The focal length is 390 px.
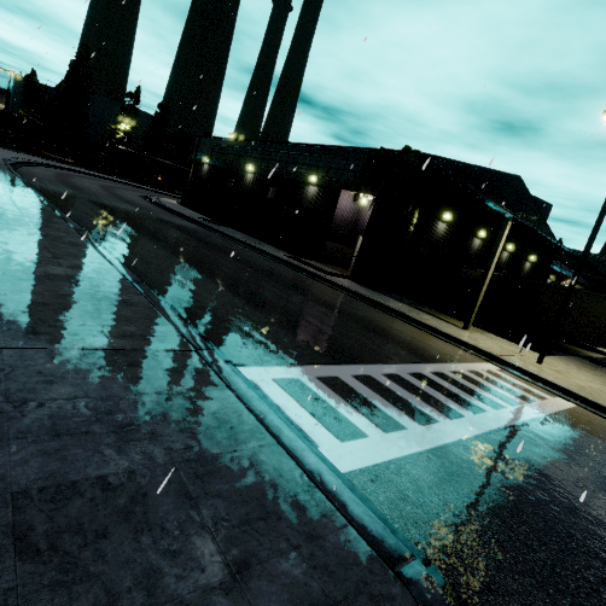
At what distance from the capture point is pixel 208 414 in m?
4.77

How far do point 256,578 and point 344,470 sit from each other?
225 cm

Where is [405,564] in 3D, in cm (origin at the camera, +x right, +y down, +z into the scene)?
(89, 226, 345)

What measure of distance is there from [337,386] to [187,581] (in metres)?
4.99

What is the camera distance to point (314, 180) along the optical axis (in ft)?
87.2

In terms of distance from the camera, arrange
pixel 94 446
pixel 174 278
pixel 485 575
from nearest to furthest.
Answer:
pixel 94 446, pixel 485 575, pixel 174 278

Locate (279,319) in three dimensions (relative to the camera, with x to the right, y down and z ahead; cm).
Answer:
(-65, 43, 1090)

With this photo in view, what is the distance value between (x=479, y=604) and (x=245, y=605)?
2.32 meters

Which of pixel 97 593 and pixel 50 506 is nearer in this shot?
pixel 97 593

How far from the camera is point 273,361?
305 inches

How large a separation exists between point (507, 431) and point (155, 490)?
23.6ft

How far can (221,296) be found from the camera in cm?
1139

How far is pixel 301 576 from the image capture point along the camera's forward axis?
3.05 m

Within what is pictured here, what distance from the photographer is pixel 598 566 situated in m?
4.66

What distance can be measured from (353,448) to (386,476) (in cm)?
60

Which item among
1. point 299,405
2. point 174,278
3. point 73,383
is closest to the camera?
point 73,383

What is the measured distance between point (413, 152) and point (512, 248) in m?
15.6

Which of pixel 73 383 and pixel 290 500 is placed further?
pixel 73 383

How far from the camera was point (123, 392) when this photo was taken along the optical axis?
468 centimetres

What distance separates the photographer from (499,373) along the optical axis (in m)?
12.7

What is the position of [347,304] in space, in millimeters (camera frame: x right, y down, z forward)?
(1889, 45, 16373)

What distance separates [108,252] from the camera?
11.0m

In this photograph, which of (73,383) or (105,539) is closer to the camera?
(105,539)
